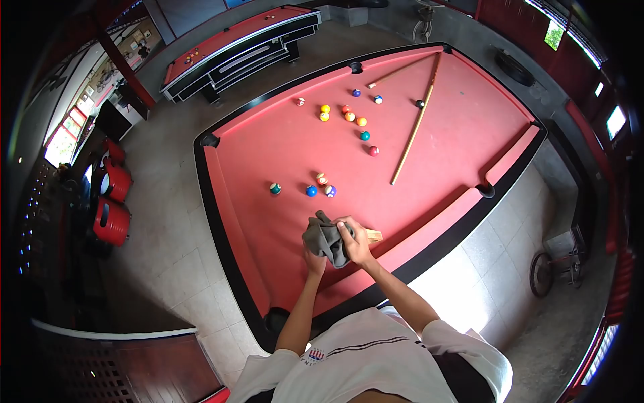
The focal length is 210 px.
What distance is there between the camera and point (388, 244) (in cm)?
69.2

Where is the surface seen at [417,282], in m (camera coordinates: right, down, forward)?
(0.664, 0.559, 1.295)

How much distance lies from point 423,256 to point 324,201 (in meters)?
0.42

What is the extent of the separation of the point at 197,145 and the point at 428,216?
1.22 metres

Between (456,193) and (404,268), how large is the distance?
39.2 centimetres

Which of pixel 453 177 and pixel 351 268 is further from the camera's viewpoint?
pixel 453 177

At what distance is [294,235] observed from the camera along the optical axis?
0.75 metres

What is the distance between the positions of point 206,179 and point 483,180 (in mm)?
1301

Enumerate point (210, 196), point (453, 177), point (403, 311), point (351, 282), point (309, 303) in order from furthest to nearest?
point (210, 196)
point (453, 177)
point (351, 282)
point (309, 303)
point (403, 311)

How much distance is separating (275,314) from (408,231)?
62.1 centimetres

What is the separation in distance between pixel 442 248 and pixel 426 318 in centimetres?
33.3

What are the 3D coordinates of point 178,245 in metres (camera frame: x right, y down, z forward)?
(-1.450, 0.404, 1.634)

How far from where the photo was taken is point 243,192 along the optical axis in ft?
2.84

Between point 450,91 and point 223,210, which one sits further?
point 450,91

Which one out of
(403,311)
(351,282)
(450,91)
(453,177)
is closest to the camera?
(403,311)

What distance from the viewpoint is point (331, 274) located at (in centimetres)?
65.6

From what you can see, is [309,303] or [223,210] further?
[223,210]

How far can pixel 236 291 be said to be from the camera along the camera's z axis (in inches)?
26.31

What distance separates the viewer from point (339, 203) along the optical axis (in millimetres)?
789

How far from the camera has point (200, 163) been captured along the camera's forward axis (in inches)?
36.15

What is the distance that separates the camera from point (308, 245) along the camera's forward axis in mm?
525

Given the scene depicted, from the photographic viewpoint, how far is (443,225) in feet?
2.20

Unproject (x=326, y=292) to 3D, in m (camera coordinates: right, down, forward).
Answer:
(0.003, 0.293, 0.643)
